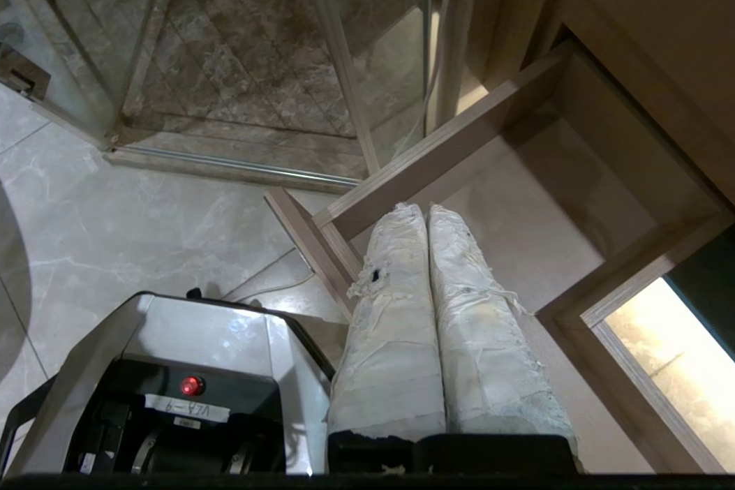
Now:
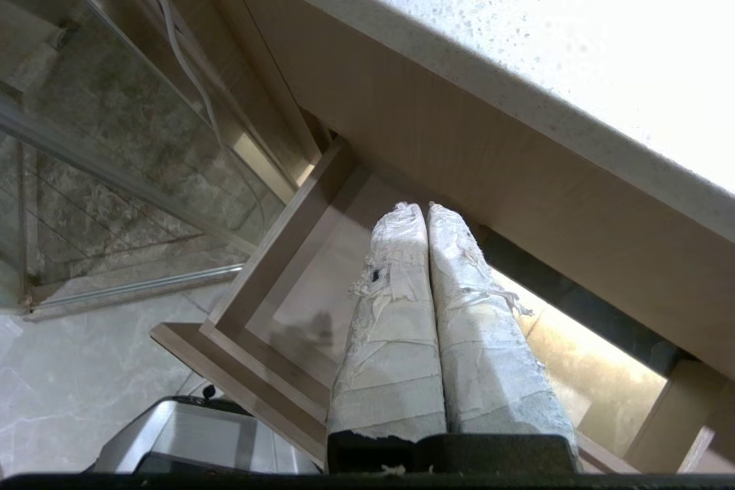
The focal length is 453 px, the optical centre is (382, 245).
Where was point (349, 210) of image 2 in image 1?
[523, 147]
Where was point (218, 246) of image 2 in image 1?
[330, 150]
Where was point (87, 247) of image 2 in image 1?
[190, 105]
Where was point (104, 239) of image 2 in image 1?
[210, 102]
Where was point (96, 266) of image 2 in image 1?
[193, 128]
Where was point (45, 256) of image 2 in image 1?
[145, 100]
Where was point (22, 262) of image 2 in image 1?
[121, 98]
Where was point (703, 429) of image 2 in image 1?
out of view
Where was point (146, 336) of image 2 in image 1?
[218, 220]
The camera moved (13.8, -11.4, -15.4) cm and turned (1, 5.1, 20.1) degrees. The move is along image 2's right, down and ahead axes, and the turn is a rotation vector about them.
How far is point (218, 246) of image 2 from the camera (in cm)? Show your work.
Match in image 1: (330, 150)
Lens distortion: small
Corrected for the turn = (330, 150) rotated by (-1, -5.1, -20.1) degrees = (261, 188)
Disparity in y = 188 - 246 = -58 px
Pixels from centre = 188 - 245 = -57 px
Depth = (focal length * move down - pixels from centre * move ahead) / disparity = (453 * (-11.4) - (-57) * (-15.4)) / (-58) = (-5164.2 - 877.8) / (-58) = -6042 / (-58) = 104.2 cm
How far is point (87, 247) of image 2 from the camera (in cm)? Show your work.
Match in image 1: (190, 105)
Lens distortion: small
Corrected for the turn = (190, 105) rotated by (-1, -5.1, -20.1) degrees = (105, 192)
Disparity in y = 192 - 247 = -55 px
Pixels from centre = 192 - 245 = -53 px
Depth = (focal length * move down - pixels from centre * move ahead) / disparity = (453 * (-11.4) - (-53) * (-15.4)) / (-55) = (-5164.2 - 816.2) / (-55) = -5980.4 / (-55) = 108.7 cm
